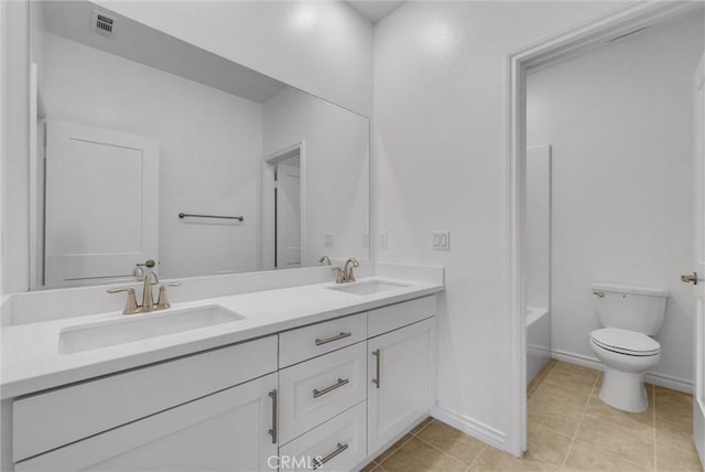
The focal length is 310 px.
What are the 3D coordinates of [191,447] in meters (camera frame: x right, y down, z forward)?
(-0.45, 0.59, 0.85)

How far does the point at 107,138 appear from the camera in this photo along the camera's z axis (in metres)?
1.18

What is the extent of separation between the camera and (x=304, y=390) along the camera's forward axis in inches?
44.1

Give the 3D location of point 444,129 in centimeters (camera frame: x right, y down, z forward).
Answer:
(54, -62, 178)

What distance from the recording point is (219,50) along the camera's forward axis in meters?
1.47

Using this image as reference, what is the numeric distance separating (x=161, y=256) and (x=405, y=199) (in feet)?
4.54

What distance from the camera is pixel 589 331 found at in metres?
2.50

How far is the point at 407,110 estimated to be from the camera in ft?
6.50

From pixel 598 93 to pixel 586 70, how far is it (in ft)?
0.75

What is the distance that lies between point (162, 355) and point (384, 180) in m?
1.66

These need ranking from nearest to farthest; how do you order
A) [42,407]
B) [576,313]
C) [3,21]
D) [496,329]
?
[42,407], [3,21], [496,329], [576,313]

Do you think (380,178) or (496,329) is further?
(380,178)

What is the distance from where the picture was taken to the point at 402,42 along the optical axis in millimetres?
2016

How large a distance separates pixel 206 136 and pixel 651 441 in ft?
9.00

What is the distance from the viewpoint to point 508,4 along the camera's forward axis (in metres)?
1.54

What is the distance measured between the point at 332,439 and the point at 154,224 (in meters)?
1.15

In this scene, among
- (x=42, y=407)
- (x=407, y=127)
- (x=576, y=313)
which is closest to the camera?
(x=42, y=407)

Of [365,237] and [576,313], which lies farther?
[576,313]

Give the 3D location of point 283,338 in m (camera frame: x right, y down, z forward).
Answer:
(-0.24, 0.35, 1.05)

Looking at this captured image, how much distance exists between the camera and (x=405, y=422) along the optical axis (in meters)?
1.56

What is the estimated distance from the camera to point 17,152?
1033mm

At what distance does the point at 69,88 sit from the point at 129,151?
0.27m

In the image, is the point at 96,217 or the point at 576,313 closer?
the point at 96,217
